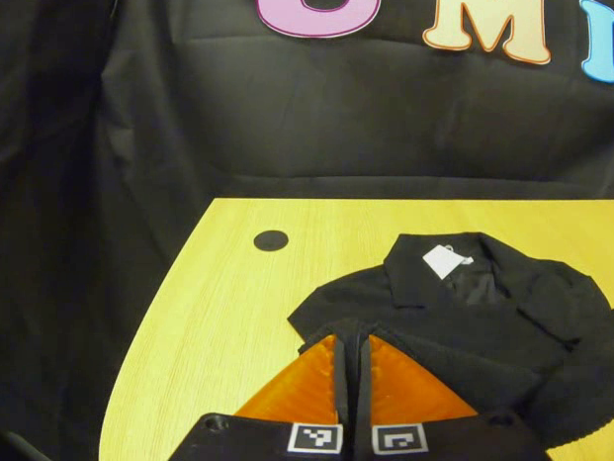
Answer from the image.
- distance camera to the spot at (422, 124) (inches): 23.8
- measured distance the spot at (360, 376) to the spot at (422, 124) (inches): 25.1
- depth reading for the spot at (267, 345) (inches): 11.7
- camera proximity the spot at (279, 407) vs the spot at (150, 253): spot at (279, 407)
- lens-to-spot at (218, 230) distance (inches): 18.9
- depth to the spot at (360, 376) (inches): 4.0
